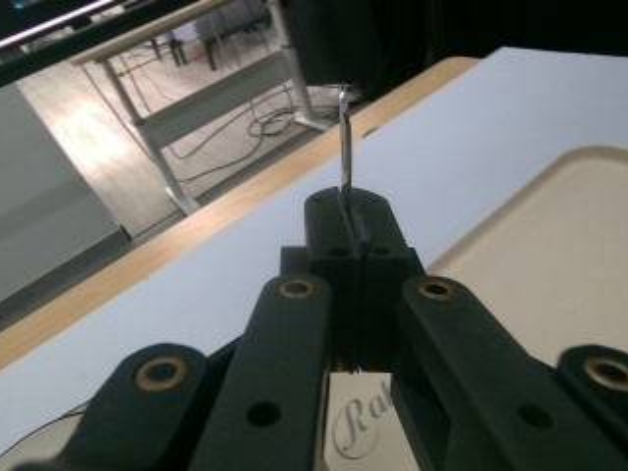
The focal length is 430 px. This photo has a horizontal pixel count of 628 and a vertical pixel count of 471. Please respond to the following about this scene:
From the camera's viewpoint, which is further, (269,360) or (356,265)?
(356,265)

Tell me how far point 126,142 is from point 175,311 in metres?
2.791

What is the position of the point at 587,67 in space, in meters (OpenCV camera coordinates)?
(0.343, -0.211, 0.530)

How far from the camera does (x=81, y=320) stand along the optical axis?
1.354 ft

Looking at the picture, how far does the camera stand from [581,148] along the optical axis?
0.385 m

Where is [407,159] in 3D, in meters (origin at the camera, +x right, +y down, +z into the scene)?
(0.103, -0.084, 0.473)

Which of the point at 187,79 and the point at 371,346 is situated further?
the point at 187,79

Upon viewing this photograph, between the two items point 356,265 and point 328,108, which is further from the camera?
point 328,108

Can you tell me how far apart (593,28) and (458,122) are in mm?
833

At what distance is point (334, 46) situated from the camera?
6.627 ft

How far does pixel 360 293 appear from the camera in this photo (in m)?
0.091

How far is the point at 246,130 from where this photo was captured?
2.423 m

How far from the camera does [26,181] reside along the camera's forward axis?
4.980 feet

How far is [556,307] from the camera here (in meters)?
0.283

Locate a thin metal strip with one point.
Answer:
[346,148]

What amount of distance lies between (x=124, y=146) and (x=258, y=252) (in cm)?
273.6

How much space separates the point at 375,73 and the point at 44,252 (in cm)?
159.7

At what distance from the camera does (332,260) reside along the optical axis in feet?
0.292
